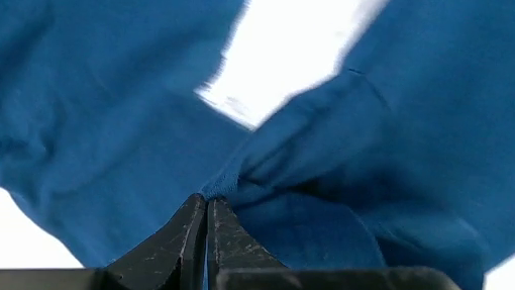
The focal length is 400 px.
Input: Am I, at my fingertips, closer than 20 cm to the graphic at (301, 22)?
Output: Yes.
